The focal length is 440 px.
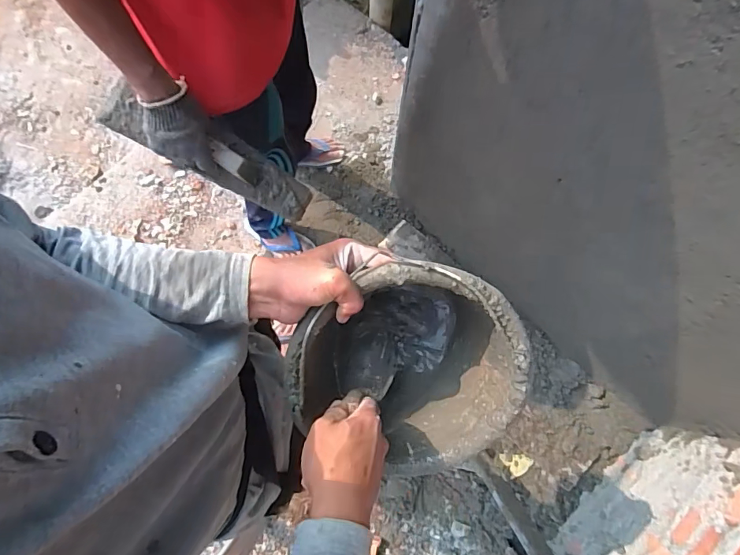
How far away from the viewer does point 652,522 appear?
101.8 cm

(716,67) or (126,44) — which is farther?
(126,44)

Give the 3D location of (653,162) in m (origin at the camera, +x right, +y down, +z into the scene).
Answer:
(0.405, -0.165, 0.641)

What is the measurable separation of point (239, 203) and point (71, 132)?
0.77 meters

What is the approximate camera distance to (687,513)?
0.96m

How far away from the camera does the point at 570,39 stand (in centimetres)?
59.6

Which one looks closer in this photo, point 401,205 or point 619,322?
point 619,322

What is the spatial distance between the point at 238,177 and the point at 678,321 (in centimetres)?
88.6

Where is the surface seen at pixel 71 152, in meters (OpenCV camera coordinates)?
(-1.140, -0.476, 1.676)

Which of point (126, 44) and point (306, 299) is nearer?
point (306, 299)

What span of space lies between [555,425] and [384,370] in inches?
39.59

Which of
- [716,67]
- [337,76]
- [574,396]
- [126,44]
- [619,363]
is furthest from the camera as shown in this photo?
[337,76]

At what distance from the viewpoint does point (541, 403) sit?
1345mm

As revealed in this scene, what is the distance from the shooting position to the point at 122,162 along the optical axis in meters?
1.54

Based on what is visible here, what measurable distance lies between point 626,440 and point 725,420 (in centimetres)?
34.6

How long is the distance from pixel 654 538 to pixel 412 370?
81.0cm

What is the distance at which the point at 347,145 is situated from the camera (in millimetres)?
1579

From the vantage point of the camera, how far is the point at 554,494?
1303mm

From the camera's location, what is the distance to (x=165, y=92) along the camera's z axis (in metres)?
0.66

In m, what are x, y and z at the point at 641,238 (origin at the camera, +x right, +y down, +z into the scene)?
(0.462, -0.066, 0.765)

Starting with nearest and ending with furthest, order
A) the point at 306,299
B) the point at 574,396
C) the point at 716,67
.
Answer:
the point at 306,299, the point at 716,67, the point at 574,396

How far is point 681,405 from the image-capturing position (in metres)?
1.08

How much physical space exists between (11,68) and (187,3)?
165.7 centimetres
